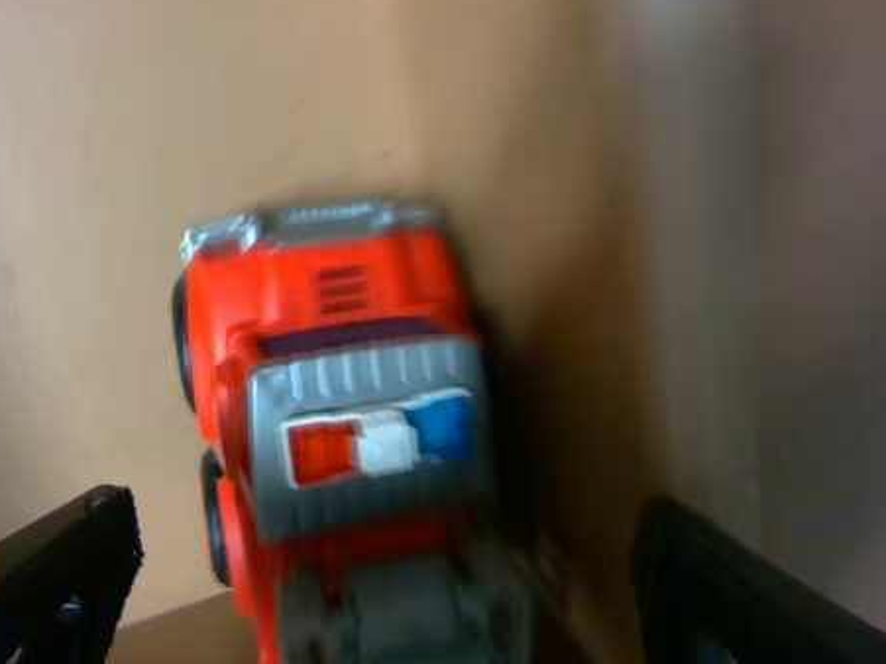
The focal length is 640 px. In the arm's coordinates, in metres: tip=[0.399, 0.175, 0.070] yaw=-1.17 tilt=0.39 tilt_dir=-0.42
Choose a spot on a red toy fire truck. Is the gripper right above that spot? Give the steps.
Red toy fire truck: pixel (329, 340)
Where the gripper would land: (351, 498)
Error right in the picture ~ -0.001 m
Error up in the picture ~ 0.025 m
Picture right, in the arm's axes = (cos(yaw), sin(yaw)) = (cos(-1.17), sin(-1.17)) = (0.390, -0.921)
Picture up, in the arm's axes = (-sin(yaw), cos(yaw)) = (0.921, 0.390)
Move = error right * picture right + error up * picture up = -0.001 * (0.390, -0.921) + 0.025 * (0.921, 0.390) = (0.023, 0.011) m
Target = tip + move = (0.399, 0.175) + (0.023, 0.011) = (0.422, 0.186) m
Length of the move = sqrt(0.023**2 + 0.011**2) = 0.025 m
Lined up (within 0.02 m)? 0.025 >= 0.02, so no
